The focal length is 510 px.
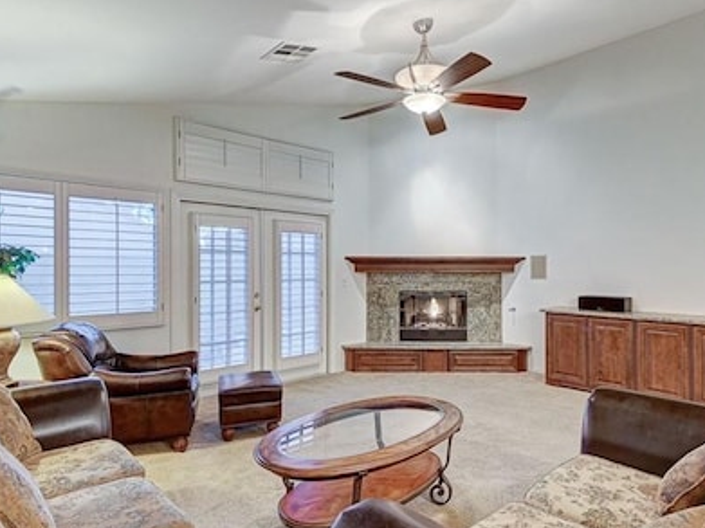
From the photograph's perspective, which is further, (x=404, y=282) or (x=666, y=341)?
(x=404, y=282)

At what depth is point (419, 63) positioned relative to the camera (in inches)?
149

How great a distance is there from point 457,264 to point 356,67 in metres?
2.77

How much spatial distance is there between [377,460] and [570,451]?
1964mm

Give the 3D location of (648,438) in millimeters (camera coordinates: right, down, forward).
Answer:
(1312, 772, 2189)

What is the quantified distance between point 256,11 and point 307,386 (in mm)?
3903

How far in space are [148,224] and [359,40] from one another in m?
2.65

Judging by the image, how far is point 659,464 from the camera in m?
2.13

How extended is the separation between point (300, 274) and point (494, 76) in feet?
11.1

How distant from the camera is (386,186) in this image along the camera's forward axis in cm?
691

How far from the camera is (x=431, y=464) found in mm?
2972

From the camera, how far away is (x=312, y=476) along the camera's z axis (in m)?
2.29

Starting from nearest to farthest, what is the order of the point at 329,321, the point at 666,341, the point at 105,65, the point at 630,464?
the point at 630,464
the point at 105,65
the point at 666,341
the point at 329,321

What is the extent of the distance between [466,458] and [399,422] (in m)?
0.73

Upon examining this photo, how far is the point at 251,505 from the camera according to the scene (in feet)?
9.57

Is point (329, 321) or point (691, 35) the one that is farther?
point (329, 321)

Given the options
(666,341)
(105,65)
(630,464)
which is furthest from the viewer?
(666,341)

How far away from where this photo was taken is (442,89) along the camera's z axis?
382 centimetres

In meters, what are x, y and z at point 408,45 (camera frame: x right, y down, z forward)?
(0.50, -1.89, 4.41)

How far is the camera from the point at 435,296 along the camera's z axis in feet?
22.1

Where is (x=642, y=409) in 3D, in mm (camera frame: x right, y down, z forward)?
(1325, 663, 2252)

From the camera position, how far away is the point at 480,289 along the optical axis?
6.54 meters

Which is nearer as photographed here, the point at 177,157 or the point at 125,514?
the point at 125,514
